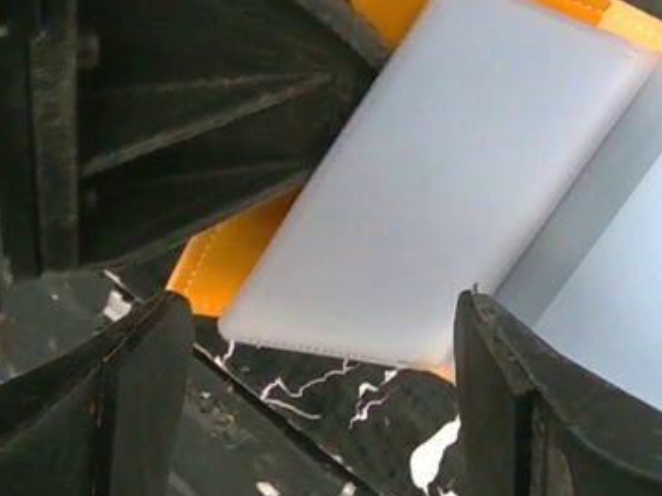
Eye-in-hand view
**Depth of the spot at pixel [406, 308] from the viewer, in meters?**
0.183

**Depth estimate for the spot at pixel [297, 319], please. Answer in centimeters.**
17.6

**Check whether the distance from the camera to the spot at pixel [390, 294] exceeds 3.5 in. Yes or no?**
yes

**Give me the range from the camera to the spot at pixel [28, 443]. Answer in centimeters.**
7.9

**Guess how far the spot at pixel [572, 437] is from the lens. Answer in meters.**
0.076

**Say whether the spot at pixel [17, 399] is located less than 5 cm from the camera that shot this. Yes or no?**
no

